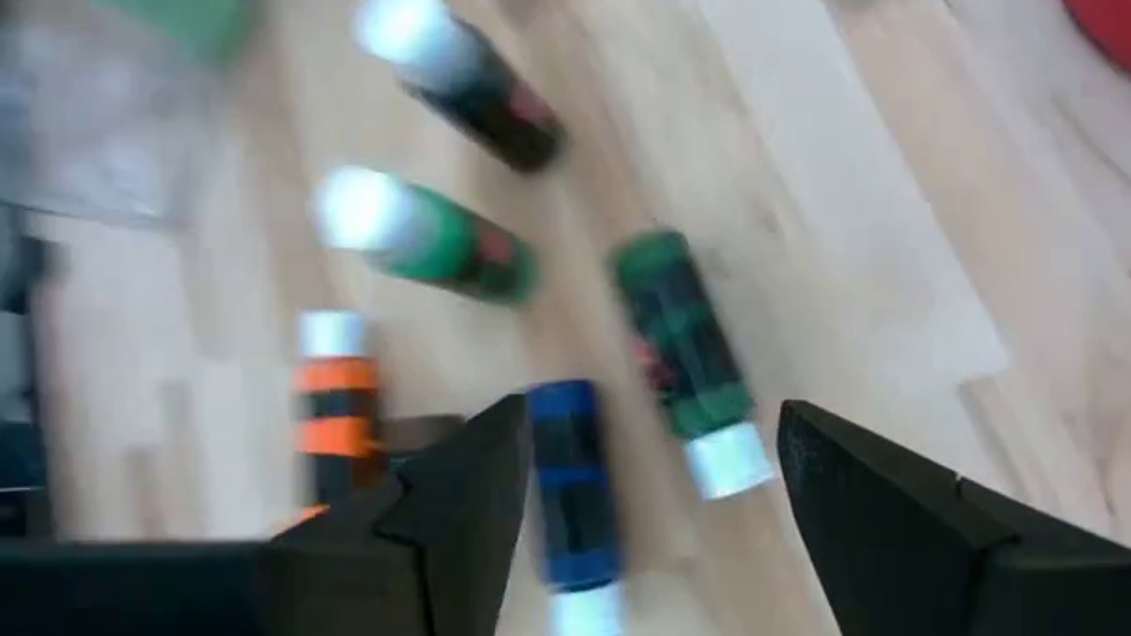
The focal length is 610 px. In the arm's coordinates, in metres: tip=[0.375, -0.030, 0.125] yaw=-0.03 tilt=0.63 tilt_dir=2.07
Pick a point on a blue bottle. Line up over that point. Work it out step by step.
Blue bottle: at (573, 503)
Spot straight below the gripper: (741, 425)
Gap right in the picture ≈ -0.062 m
Gap up in the picture ≈ -0.029 m
Picture right, in the arm's axes = (cos(yaw), sin(yaw)) = (cos(-0.03), sin(-0.03)) = (1.000, -0.030)
Picture up, in the arm's axes = (-sin(yaw), cos(yaw)) = (0.030, 1.000)
Move = gap right × picture right + gap up × picture up = -0.062 × (1.000, -0.030) + (-0.029) × (0.030, 1.000) = (-0.063, -0.027) m
New position = tip + move = (0.375, -0.030) + (-0.063, -0.027) = (0.312, -0.057) m
Length of the move = √((-0.063)² + (-0.027)²) = 0.069 m
Lined up before the move (within 0.02 m)? 0.069 ≥ 0.02, so no
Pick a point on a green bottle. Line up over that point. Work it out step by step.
Green bottle: at (679, 359)
Spot straight below the gripper: (741, 425)
Gap right in the picture ≈ -0.021 m
Gap up in the picture ≈ 0.023 m
Picture right, in the arm's axes = (cos(yaw), sin(yaw)) = (cos(-0.03), sin(-0.03)) = (1.000, -0.030)
Picture up, in the arm's axes = (-sin(yaw), cos(yaw)) = (0.030, 1.000)
Move = gap right × picture right + gap up × picture up = -0.021 × (1.000, -0.030) + 0.023 × (0.030, 1.000) = (-0.020, 0.024) m
New position = tip + move = (0.375, -0.030) + (-0.020, 0.024) = (0.355, -0.006) m
Length of the move = √((-0.020)² + 0.024²) = 0.031 m
Lined up before the move (within 0.02 m)? 0.031 ≥ 0.02, so no
